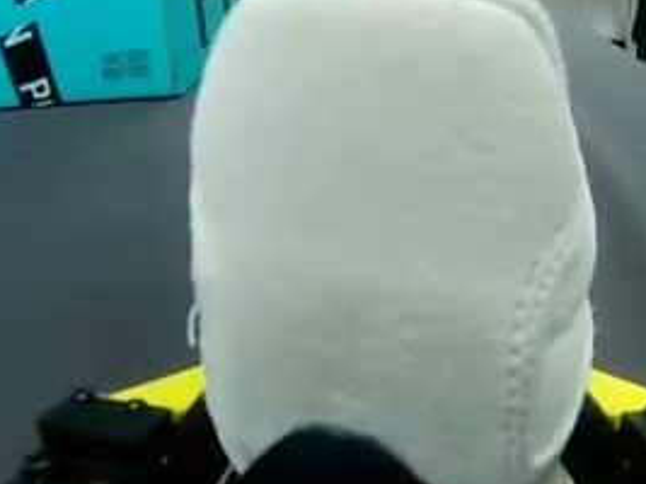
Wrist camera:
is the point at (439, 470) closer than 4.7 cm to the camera no
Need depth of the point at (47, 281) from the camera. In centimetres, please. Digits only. 20
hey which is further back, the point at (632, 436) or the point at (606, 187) point at (606, 187)
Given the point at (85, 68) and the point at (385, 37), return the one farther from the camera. point at (85, 68)
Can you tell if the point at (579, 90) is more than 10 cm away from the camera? yes
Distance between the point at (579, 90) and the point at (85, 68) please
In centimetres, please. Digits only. 40
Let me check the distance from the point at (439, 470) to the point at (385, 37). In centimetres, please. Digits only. 6
